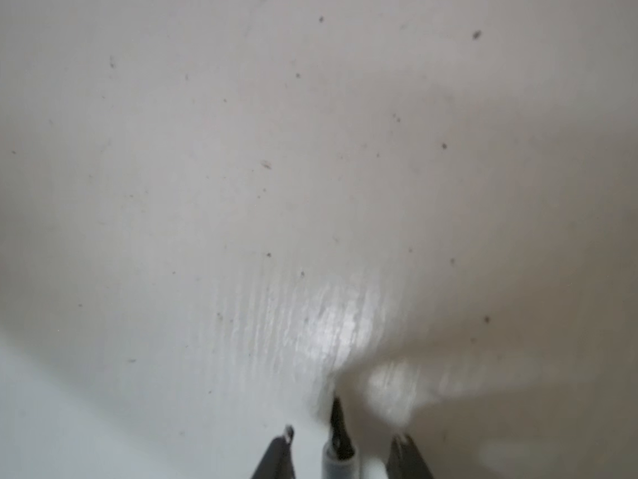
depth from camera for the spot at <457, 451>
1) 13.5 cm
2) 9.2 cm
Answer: 2) 9.2 cm
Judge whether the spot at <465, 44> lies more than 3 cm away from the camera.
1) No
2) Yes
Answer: 2) Yes
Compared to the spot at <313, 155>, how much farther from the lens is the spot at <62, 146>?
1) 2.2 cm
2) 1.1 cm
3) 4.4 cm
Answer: 3) 4.4 cm
